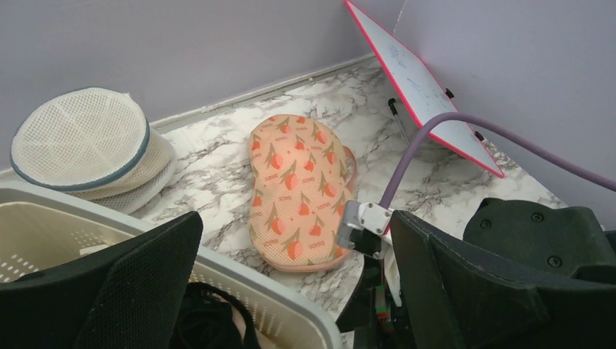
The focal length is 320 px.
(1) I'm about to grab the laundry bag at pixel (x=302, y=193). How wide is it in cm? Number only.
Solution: 16.2
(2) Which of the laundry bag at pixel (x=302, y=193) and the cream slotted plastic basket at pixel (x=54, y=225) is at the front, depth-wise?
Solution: cream slotted plastic basket
